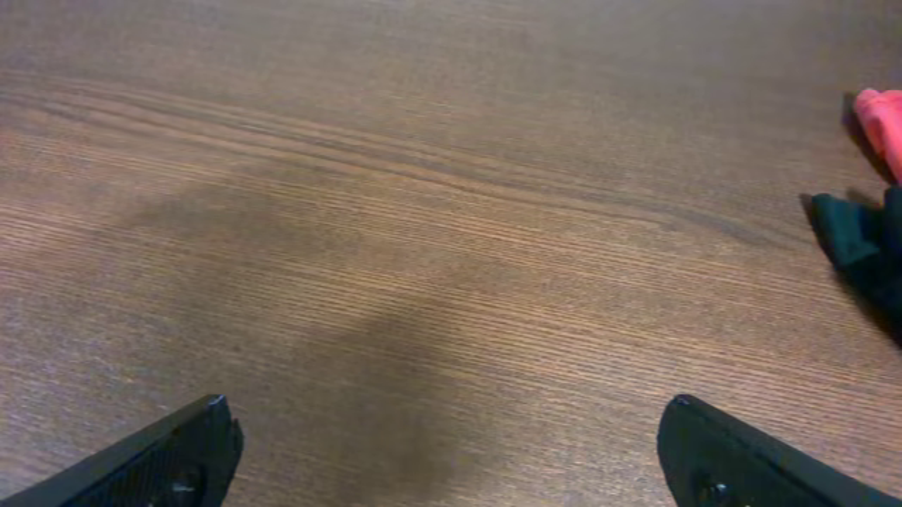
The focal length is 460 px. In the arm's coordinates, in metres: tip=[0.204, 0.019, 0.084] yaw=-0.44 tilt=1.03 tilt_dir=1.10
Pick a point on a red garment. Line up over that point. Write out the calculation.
Red garment: pixel (878, 104)
Spot straight below the gripper: (431, 485)
Gap right in the picture ~ 0.293 m
Gap up in the picture ~ 0.232 m
Picture right, in the arm's axes = (cos(yaw), sin(yaw)) = (cos(-0.44), sin(-0.44)) = (0.905, -0.426)
Picture up, in the arm's axes = (-sin(yaw), cos(yaw)) = (0.426, 0.905)
Move = gap right * picture right + gap up * picture up = 0.293 * (0.905, -0.426) + 0.232 * (0.426, 0.905) = (0.364, 0.085) m
Target = tip + move = (0.204, 0.019) + (0.364, 0.085) = (0.568, 0.104) m
Length of the move = sqrt(0.364**2 + 0.085**2) = 0.374 m
Lined up already (within 0.02 m)? 0.374 >= 0.02, so no
